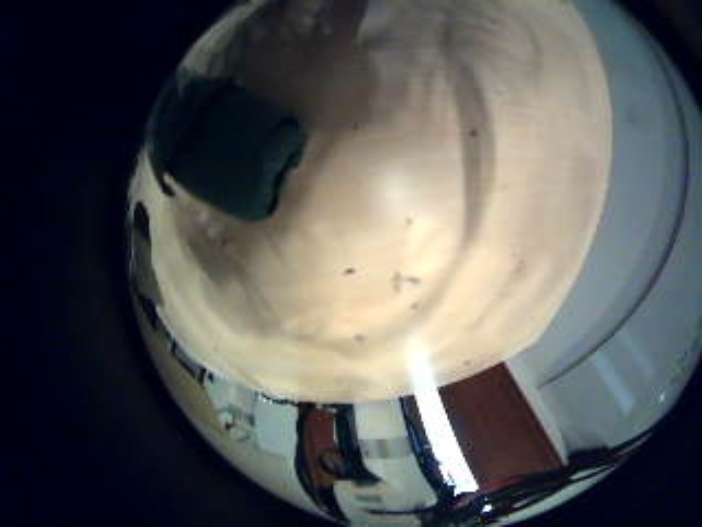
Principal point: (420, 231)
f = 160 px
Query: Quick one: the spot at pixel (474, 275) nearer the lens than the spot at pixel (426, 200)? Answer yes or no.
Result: no
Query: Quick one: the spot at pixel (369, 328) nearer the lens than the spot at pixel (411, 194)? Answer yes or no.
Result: no
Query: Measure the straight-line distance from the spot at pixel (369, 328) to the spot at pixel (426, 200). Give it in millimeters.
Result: About 81 millimetres, straight-line.
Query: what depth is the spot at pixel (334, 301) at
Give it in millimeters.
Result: I'd estimate 72 millimetres.
